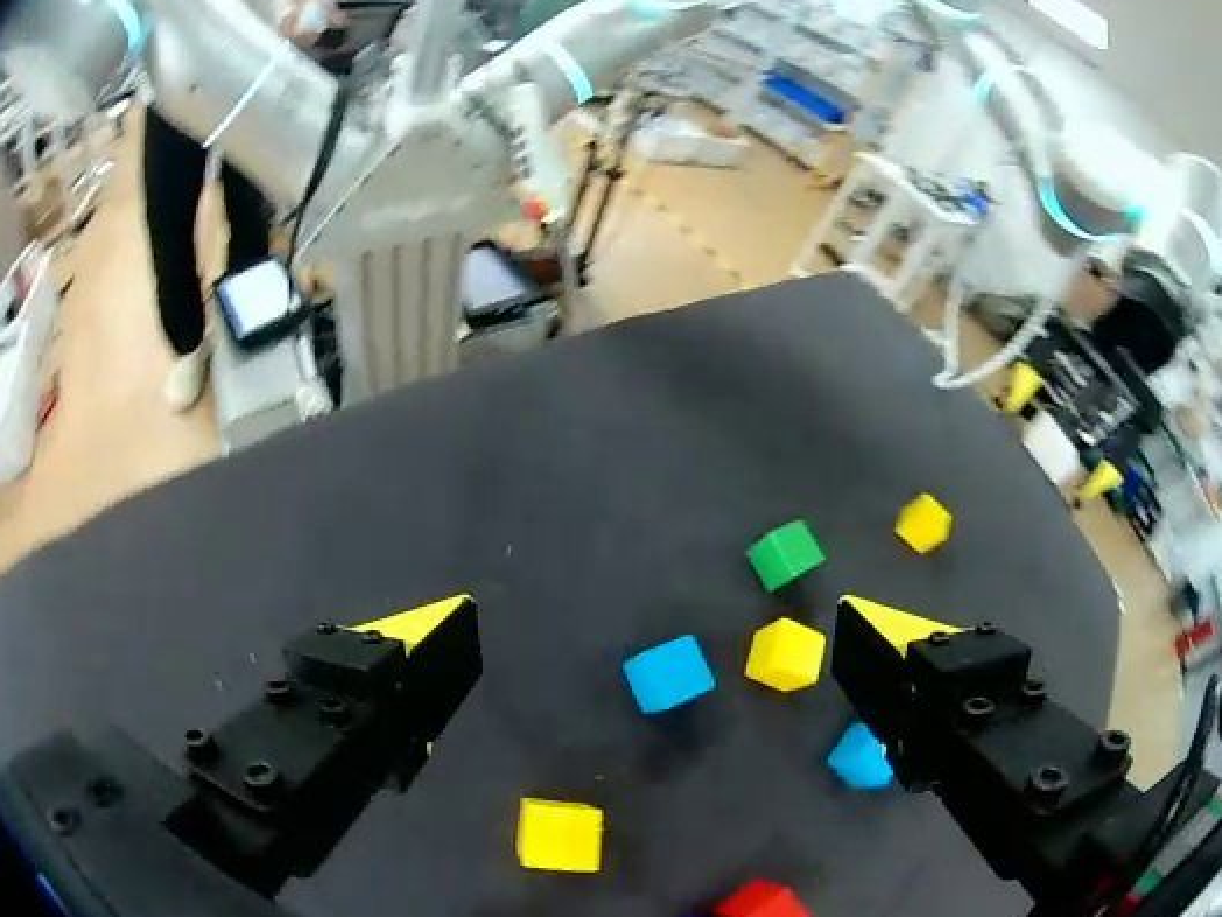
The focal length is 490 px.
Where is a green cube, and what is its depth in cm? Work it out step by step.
Position in the image: (787, 551)
Edge pixels: (757, 570), (816, 536)
Apparent size = √((816 - 757)² + (570 - 536)²) = 68 px
Real size ≈ 4.1 cm
Distance = focal length · real size / apparent size = 490 · 4.1 / 68 = 29.5 cm
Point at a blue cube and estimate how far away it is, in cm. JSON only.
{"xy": [668, 675], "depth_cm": 20.9}
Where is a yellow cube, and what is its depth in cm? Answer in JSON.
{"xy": [558, 838], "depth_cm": 14.4}
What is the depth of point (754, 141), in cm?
400.4
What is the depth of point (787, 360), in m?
0.454
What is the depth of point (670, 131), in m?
2.600
